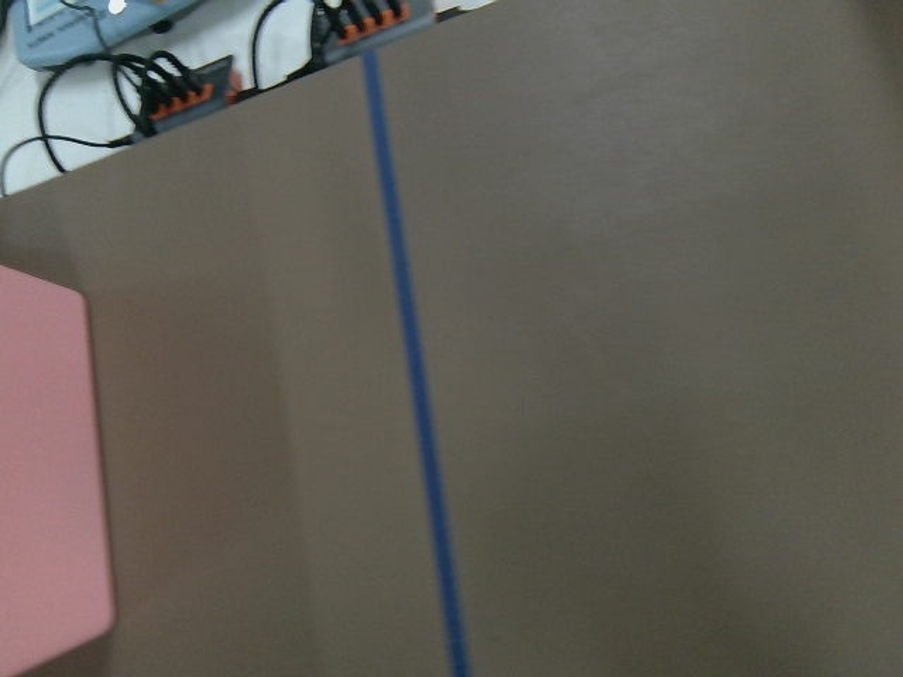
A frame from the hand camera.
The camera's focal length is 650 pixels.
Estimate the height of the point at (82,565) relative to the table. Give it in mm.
Around 28 millimetres.

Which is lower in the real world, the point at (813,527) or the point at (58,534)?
The point at (813,527).

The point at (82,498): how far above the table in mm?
Around 22 millimetres.

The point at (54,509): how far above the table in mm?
Around 44 millimetres.

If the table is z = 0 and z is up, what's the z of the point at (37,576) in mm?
Around 60 millimetres.

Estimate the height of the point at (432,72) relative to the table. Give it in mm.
Around 0 millimetres.

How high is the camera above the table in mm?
Around 339 millimetres.

